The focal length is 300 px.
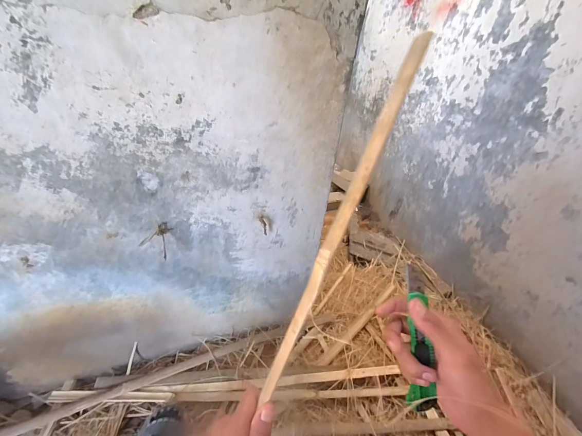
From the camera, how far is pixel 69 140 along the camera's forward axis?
530 mm

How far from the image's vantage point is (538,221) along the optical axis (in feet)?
3.096

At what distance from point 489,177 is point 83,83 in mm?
1223

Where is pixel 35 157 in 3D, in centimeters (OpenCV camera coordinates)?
(-45.8, -10.9, 53.0)

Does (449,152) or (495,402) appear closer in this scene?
(495,402)

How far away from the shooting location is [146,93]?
526mm

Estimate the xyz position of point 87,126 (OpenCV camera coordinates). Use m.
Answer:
(-0.363, -0.163, 0.528)

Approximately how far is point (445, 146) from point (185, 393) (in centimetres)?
131.1

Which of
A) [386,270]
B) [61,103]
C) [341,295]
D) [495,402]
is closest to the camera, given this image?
[495,402]

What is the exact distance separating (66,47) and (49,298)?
0.579m

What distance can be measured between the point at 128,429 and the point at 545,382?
4.145ft

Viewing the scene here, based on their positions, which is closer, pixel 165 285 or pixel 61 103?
pixel 61 103

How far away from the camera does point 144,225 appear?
0.684m

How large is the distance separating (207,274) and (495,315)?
3.497 feet

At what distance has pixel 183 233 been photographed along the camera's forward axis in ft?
2.380

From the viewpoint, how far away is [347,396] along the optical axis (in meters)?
0.876

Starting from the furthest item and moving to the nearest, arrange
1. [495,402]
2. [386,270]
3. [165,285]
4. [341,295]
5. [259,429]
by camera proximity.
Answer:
[386,270], [341,295], [165,285], [259,429], [495,402]

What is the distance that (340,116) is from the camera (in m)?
0.682

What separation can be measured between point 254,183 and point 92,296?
50.9 centimetres

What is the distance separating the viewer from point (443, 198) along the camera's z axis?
1281 mm

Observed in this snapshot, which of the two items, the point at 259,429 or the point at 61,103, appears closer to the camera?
the point at 259,429

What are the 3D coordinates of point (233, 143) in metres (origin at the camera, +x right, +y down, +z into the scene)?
(-0.124, -0.160, 0.633)

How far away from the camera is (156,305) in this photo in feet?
2.809
